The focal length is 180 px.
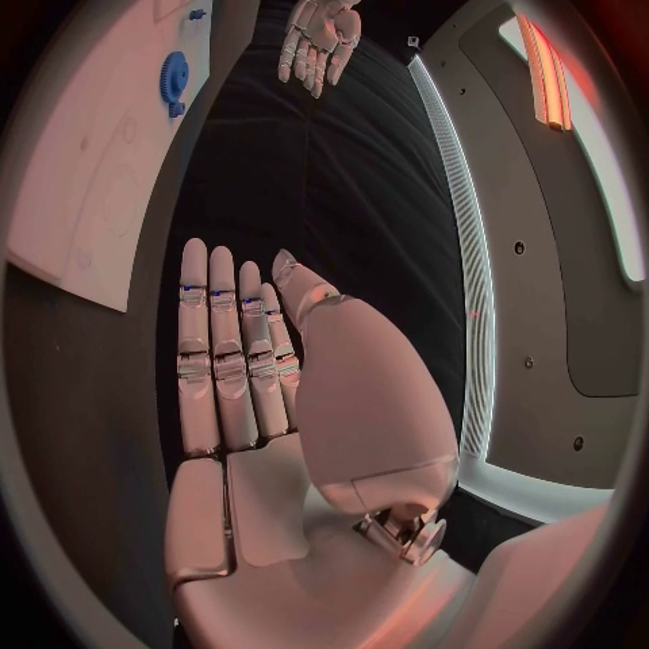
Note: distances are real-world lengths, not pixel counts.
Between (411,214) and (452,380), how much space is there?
0.878m

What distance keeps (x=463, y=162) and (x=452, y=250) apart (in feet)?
2.769

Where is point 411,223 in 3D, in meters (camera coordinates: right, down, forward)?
(0.536, -0.467, 0.925)

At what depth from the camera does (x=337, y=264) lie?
68.8 cm

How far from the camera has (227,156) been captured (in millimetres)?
528

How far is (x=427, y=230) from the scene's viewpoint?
998mm

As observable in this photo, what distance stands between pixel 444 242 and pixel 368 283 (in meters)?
0.827

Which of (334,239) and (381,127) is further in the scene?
(381,127)

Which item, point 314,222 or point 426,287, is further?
point 426,287

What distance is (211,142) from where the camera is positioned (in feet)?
1.641

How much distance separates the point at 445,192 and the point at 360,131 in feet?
3.086

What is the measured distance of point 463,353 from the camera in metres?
1.071

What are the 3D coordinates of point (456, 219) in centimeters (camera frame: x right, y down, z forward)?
(115.9, -70.9, 119.7)

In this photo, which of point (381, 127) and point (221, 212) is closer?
point (221, 212)

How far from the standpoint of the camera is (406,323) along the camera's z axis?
825 mm

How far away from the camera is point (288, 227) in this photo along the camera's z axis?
615 millimetres

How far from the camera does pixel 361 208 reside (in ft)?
2.521

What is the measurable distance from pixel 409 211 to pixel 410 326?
555mm

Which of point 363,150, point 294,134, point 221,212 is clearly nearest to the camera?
point 221,212

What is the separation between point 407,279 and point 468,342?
0.726 meters

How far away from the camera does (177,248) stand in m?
0.446

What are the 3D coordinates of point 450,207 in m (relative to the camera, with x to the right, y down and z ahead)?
(1.143, -0.813, 1.225)

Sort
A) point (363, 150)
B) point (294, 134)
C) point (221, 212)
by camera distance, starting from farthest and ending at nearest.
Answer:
point (363, 150) > point (294, 134) > point (221, 212)
